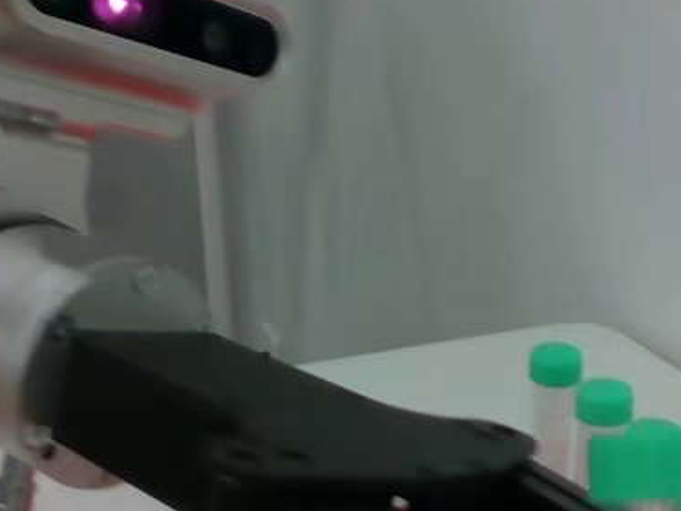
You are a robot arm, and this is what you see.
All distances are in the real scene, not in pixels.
distance from point (460,389) to point (601,225)? Tell me briefly. -> 18 centimetres or so.
I'd like the distance from the camera to point (247,203). Tell me briefly. -> I'd estimate 157 centimetres.
Is the distance from the camera to point (300,30) smaller than the distance from the camera to point (460,389)? Write 1 for yes and 0 for no. -> 0
What depth would a depth sensor at the camera report for point (387,236)? Tell me briefly. -> Somewhere near 112 centimetres.
What's the camera depth reading for point (336,137)? Tell me briefly. -> 121 centimetres, roughly.
Estimate depth: point (601,225). Tell me briefly. -> It's about 77 centimetres away.
